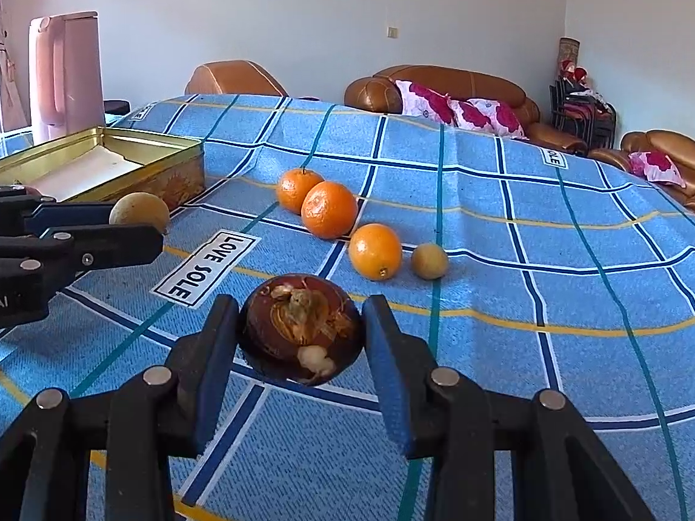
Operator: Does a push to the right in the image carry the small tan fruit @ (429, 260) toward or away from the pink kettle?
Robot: Away from.
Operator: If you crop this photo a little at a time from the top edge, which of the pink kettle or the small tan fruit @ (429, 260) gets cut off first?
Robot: The pink kettle.
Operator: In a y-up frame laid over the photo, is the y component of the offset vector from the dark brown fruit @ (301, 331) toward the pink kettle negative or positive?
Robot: Positive.
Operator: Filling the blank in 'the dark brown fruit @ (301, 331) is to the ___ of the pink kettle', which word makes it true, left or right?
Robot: Right.
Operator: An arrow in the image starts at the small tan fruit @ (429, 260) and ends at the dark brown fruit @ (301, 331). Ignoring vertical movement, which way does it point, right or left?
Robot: Left.
